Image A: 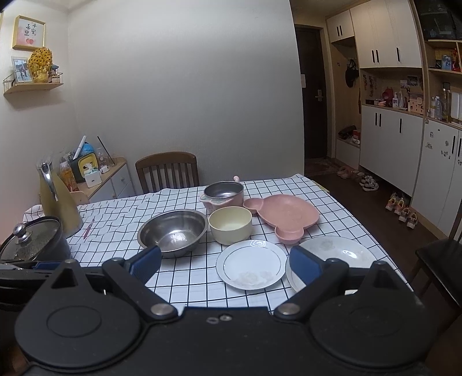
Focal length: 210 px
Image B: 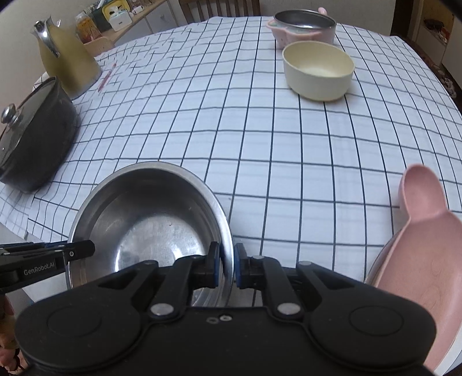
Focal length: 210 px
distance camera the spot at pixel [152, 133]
31.2cm
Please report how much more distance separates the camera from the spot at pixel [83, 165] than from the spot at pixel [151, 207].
13.1cm
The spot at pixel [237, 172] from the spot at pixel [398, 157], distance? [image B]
22.4cm
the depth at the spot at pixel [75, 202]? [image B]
29.2cm
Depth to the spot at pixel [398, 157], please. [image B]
21.7cm
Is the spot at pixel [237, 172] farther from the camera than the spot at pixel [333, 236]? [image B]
yes
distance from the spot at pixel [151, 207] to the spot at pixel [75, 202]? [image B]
20.8cm
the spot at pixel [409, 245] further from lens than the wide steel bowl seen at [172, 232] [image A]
yes
